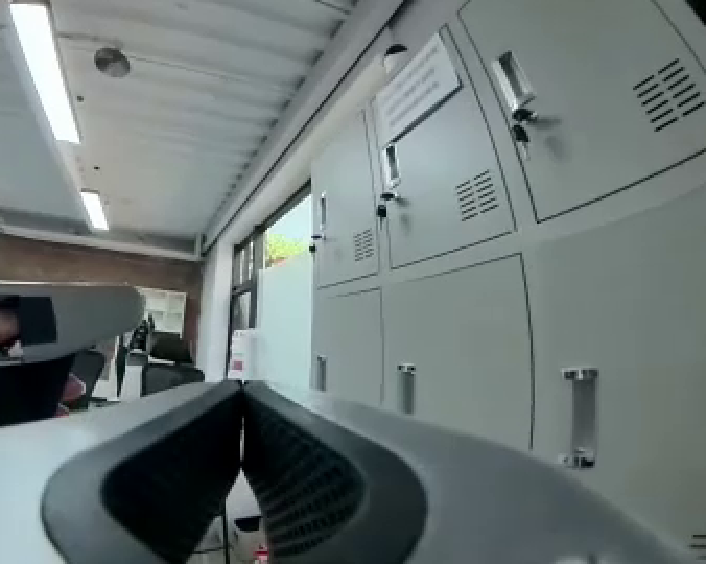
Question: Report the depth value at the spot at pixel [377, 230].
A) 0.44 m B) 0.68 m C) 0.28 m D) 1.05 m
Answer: B)

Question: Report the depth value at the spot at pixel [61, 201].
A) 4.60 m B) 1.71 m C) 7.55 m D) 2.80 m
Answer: D)

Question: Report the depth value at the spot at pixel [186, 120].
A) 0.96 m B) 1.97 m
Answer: B)

